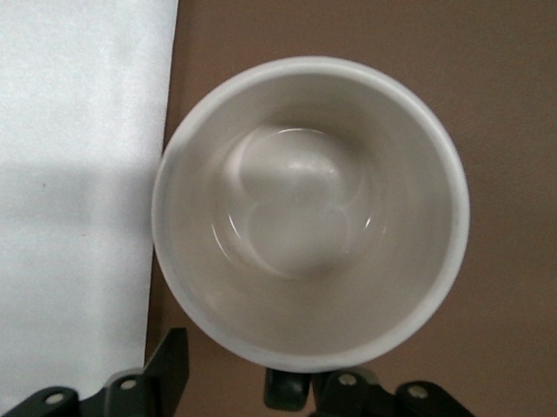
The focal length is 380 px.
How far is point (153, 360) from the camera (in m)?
0.131
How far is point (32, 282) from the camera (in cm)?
20.6
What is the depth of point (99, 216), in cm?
20.2
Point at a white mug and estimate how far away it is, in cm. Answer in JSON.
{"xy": [311, 200], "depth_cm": 19.7}
